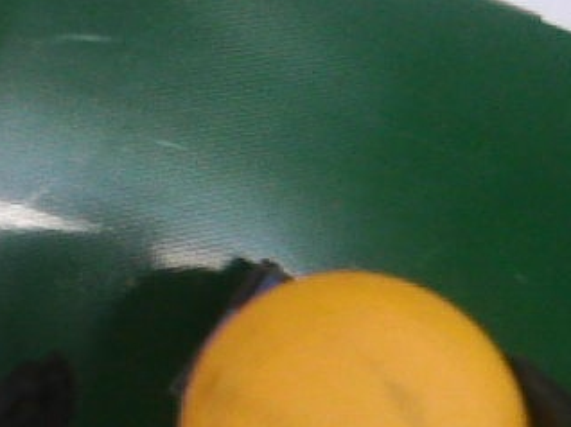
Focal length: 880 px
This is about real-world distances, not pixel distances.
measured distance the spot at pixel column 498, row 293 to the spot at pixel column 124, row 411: 7.7 cm
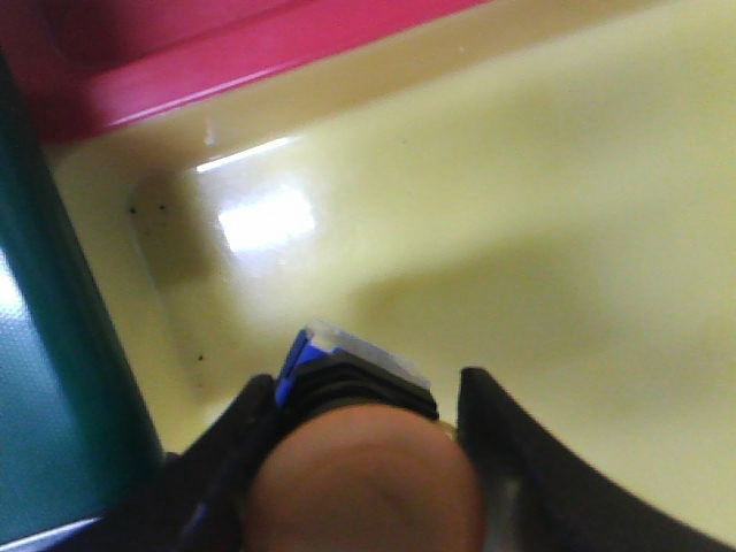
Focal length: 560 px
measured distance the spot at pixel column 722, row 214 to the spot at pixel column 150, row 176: 18.7 cm
